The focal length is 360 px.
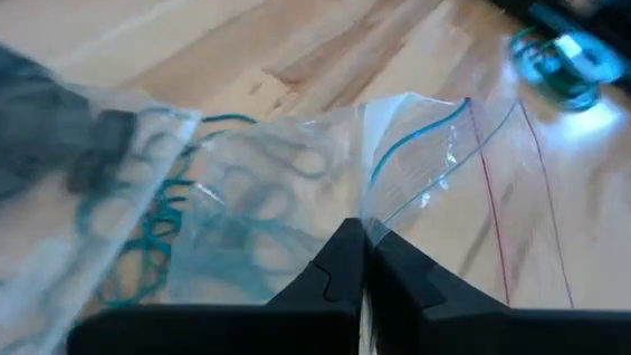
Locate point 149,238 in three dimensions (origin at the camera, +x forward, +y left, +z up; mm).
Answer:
(209, 96, -35)

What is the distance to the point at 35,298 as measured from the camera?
0.591 feet

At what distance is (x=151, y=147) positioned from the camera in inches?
9.14

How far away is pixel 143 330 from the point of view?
3.5 cm

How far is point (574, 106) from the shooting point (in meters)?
0.38

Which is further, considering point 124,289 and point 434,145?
point 434,145

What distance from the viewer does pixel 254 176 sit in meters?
0.25

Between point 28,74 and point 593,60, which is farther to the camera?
point 593,60

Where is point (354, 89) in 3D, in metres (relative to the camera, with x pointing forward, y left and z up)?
(0.312, -0.034, 0.076)

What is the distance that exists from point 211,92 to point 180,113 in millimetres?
39

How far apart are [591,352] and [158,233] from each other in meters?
0.21

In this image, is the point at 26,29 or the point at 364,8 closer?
the point at 26,29

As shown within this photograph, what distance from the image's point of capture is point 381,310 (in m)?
0.07

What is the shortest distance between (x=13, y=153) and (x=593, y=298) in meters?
0.39

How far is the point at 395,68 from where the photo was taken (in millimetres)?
339

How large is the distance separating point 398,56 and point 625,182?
25.1 centimetres

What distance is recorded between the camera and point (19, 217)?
197 mm
